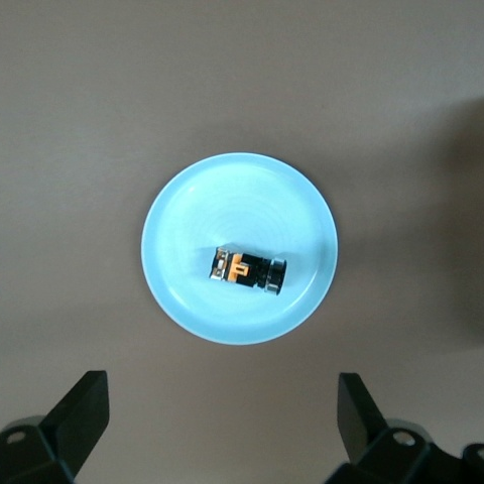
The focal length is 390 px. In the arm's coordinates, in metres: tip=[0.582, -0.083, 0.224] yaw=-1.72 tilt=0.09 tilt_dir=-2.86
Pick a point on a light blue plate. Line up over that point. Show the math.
Light blue plate: pixel (245, 201)
Going straight down, the gripper lands at: (228, 280)
Error right in the image ≈ 0.019 m
Error up in the image ≈ 0.069 m
Image right, in the arm's axes = (cos(yaw), sin(yaw)) = (cos(-1.72), sin(-1.72)) = (-0.149, -0.989)
Image up, in the arm's axes = (-sin(yaw), cos(yaw)) = (0.989, -0.149)
Move = error right · image right + error up · image up = 0.019 · (-0.149, -0.989) + 0.069 · (0.989, -0.149) = (0.065, -0.029) m
Goal = tip + move = (0.582, -0.083) + (0.065, -0.029) = (0.647, -0.112) m
Length of the move = √(0.065² + (-0.029)²) = 0.071 m
Lined up before moving (within 0.02 m)? 0.071 ≥ 0.02, so no
